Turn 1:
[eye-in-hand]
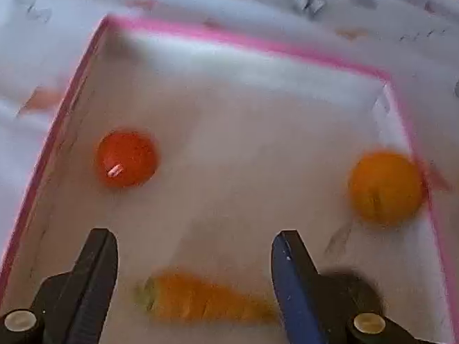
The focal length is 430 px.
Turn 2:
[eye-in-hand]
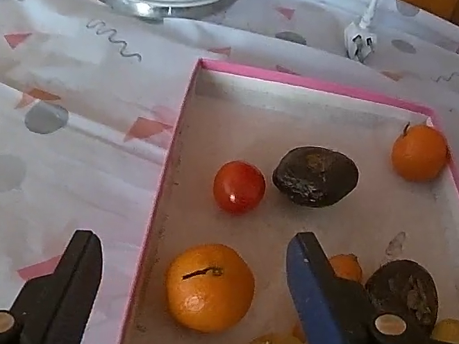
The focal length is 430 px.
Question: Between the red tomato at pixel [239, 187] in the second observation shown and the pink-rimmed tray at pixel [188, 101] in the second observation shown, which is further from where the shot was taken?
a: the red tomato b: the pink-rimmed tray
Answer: b

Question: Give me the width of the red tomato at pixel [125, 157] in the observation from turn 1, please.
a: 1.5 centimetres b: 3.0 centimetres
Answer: b

